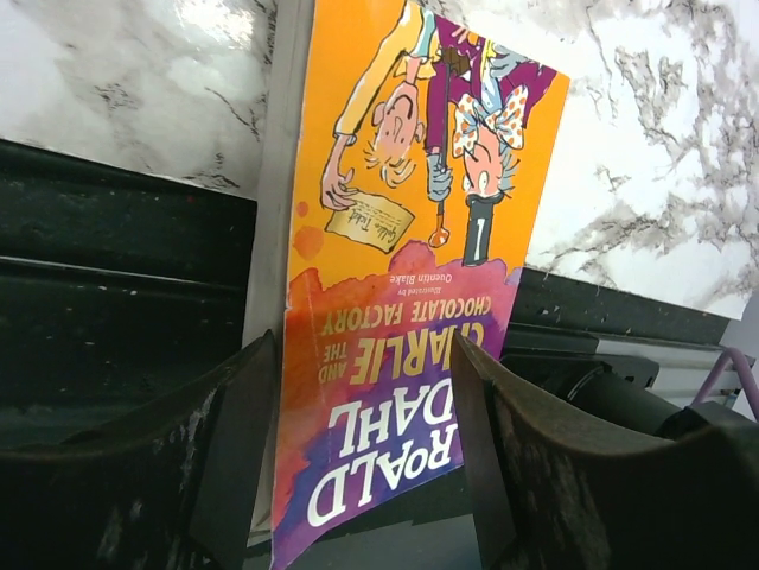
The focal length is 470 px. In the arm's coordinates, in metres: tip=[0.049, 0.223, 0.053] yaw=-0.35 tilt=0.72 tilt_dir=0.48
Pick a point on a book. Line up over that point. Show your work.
Book: pixel (425, 135)
Where the gripper would land: (335, 325)
Offset right in the picture ≈ 0.040 m
Offset up in the picture ≈ 0.063 m
Picture right, in the arm's axes = (cos(yaw), sin(yaw)) = (cos(-0.35), sin(-0.35)) = (0.939, -0.343)
Picture up, in the arm's axes = (-sin(yaw), cos(yaw)) = (0.343, 0.939)
Move = offset right * picture right + offset up * picture up = 0.040 * (0.939, -0.343) + 0.063 * (0.343, 0.939) = (0.059, 0.045) m
New position = tip + move = (0.049, 0.223) + (0.059, 0.045) = (0.108, 0.268) m
Distance to move = sqrt(0.059^2 + 0.045^2) = 0.074 m
Lined up before moving (within 0.02 m)? 0.074 >= 0.02, so no
